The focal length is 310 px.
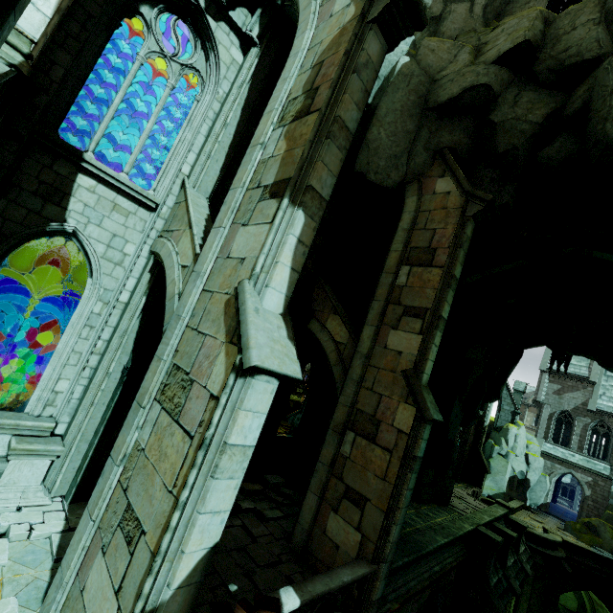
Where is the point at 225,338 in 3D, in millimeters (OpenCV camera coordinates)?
(-1159, 460, 4391)

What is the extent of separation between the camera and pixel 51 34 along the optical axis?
646 centimetres

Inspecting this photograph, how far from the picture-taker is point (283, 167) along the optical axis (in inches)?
202

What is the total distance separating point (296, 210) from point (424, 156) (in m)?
8.14

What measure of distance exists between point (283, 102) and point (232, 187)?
6.41 ft

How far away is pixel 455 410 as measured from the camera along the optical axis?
16.1 metres

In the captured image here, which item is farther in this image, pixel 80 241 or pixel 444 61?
pixel 444 61

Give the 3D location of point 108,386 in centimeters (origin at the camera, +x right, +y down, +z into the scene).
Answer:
(-499, 202, 773)

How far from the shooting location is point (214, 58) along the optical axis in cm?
895

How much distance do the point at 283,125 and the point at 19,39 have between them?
5.42 metres

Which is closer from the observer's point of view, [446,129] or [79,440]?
[79,440]

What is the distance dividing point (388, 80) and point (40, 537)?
53.3ft

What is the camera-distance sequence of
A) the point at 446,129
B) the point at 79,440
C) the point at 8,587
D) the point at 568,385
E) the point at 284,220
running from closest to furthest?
the point at 284,220
the point at 8,587
the point at 79,440
the point at 446,129
the point at 568,385

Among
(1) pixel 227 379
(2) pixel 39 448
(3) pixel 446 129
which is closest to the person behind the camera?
(1) pixel 227 379

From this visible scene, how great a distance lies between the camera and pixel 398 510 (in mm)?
7516

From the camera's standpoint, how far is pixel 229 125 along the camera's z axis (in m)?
8.94

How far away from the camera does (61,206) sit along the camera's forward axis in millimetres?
7078

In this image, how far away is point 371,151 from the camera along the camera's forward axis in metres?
10.9

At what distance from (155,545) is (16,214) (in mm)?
7180

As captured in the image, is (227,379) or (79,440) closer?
(227,379)

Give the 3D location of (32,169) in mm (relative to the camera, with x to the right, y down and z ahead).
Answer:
(-5963, -2987, 6660)

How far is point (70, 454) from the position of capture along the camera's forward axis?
7.34 meters

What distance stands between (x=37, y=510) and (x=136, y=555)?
4.80 meters
